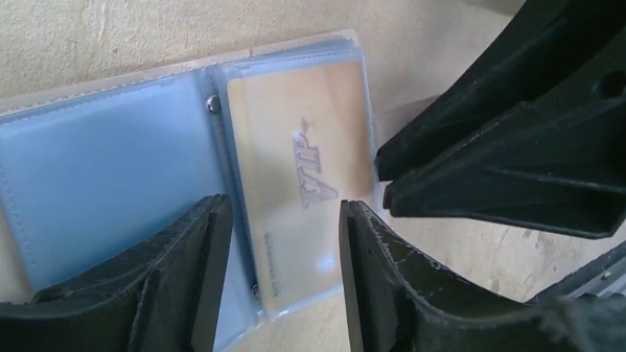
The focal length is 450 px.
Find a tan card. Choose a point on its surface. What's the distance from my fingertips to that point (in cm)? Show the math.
Where the fingertips would meet: at (284, 208), depth ≈ 14.8 cm
Tan card: at (299, 116), depth ≈ 16.9 cm
Ahead = object depth - fingertip depth = 16.9 - 14.8 = 2.1 cm
Right of the fingertips ≈ 0.5 cm
Down from the fingertips ≈ -3.1 cm
Straight-line distance = sqrt(ahead^2 + right^2 + down^2) = sqrt(2.1^2 + 0.5^2 + (-3.1)^2) = 3.8 cm
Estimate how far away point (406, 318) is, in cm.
6.6
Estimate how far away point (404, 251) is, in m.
0.097
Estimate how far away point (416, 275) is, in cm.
8.3
